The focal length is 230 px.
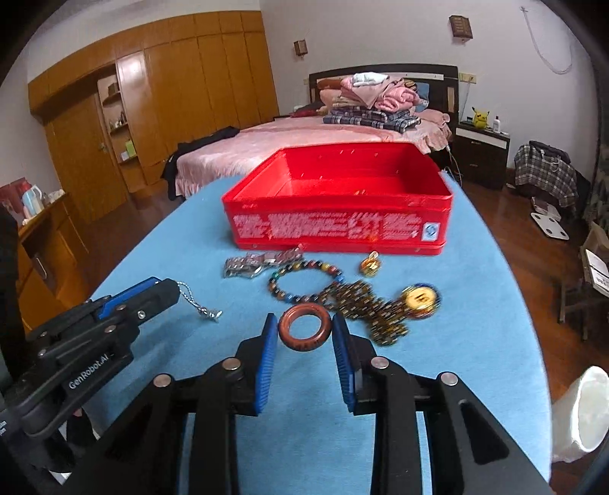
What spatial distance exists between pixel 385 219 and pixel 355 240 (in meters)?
0.04

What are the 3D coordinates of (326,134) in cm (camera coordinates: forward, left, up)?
(107.7, -11.4, 64.2)

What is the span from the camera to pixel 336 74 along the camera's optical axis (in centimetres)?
216.7

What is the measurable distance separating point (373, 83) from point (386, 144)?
109.9 cm

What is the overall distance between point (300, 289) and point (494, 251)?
9.01 inches

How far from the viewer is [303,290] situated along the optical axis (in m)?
0.21

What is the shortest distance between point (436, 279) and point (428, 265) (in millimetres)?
20

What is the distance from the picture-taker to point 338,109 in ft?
4.35

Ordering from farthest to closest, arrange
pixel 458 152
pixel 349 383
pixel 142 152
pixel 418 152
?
pixel 142 152 > pixel 458 152 > pixel 418 152 > pixel 349 383

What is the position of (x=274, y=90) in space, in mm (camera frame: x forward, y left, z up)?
(3045, 491, 2748)

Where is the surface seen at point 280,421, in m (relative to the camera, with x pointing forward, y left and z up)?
(0.124, 0.015, -0.104)

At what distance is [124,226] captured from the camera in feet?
6.45

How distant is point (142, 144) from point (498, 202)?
12.284ft

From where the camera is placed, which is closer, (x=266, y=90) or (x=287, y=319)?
(x=287, y=319)

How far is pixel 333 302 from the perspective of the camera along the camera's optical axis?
0.631 feet

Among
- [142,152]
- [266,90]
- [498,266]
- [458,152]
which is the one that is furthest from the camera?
[266,90]

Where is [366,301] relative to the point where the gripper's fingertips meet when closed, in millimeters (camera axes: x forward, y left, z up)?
(48, -47, 4)

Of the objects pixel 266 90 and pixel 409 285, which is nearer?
pixel 409 285

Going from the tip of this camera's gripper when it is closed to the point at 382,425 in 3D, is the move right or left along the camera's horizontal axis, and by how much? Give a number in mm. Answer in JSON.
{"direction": "right", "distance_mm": 20}

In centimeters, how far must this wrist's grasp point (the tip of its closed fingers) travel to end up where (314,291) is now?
8.2

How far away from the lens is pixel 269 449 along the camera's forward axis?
0.11 metres

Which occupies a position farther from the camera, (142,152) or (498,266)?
(142,152)

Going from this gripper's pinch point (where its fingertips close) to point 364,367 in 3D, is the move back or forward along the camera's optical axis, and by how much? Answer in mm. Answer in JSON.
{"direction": "back", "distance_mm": 51}

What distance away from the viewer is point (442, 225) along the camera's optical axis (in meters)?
0.20

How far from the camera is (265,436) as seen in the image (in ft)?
0.38

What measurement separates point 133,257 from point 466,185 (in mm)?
2046

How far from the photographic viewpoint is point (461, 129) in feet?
4.36
